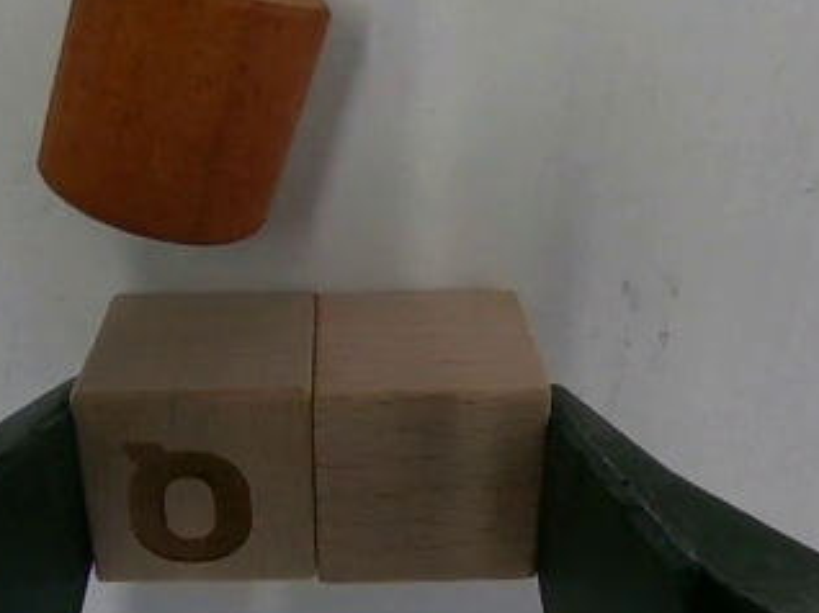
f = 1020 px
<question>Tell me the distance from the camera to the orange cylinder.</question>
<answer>About 108 mm</answer>
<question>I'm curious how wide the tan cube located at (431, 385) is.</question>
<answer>About 29 mm</answer>
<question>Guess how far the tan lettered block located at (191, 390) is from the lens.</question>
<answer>About 125 mm</answer>
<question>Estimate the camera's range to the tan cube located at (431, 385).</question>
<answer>About 127 mm</answer>
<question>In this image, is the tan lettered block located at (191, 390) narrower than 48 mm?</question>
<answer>Yes</answer>
